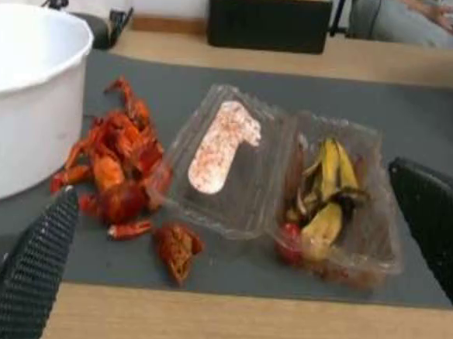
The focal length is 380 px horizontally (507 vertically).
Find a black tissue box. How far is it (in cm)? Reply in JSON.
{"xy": [247, 21], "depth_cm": 70.5}
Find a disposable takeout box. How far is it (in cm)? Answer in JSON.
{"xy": [244, 210], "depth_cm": 32.7}
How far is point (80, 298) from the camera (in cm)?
27.4
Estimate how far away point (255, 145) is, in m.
0.390
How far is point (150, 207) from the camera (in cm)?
33.7
